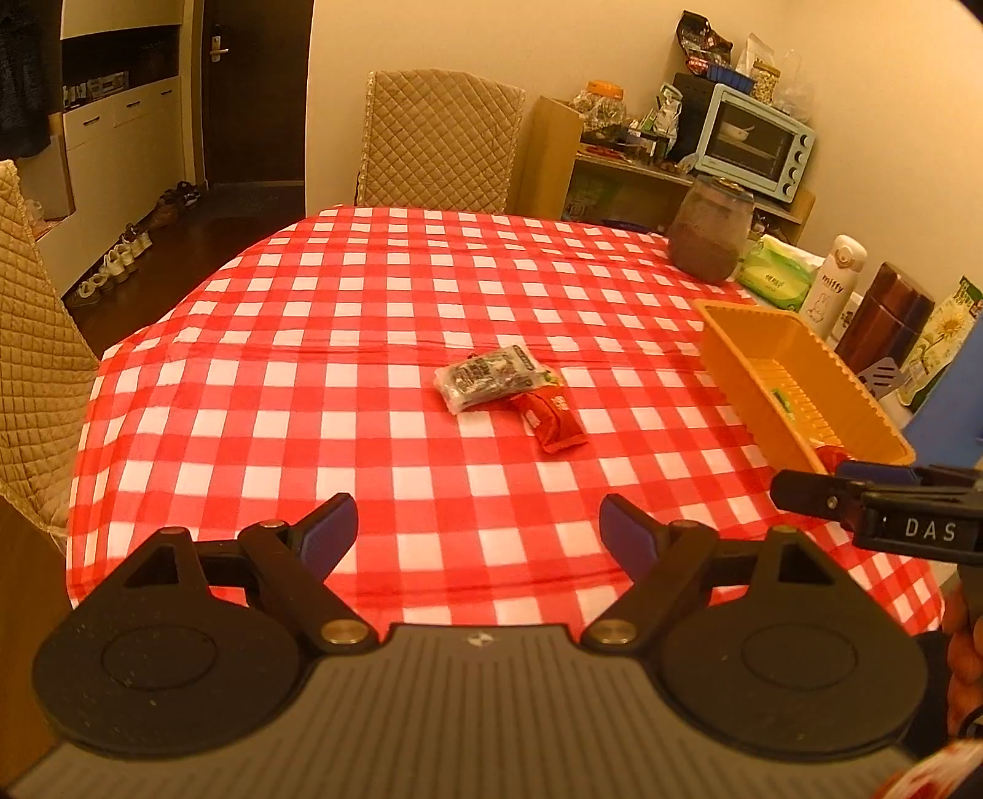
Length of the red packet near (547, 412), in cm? Roughly 5.3 cm
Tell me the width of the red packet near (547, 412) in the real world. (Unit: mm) Roughly 36 mm
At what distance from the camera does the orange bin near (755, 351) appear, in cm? Roughly 51.9 cm
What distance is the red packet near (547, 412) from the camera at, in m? Roughly 0.364 m
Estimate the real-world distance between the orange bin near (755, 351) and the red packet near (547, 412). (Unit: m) Roughly 0.349 m
